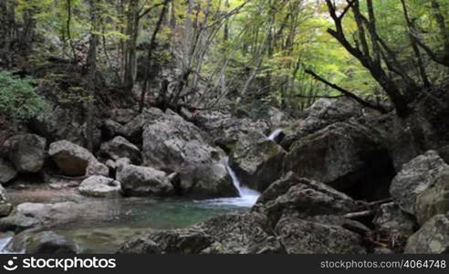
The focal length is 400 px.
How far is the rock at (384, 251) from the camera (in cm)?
490.0
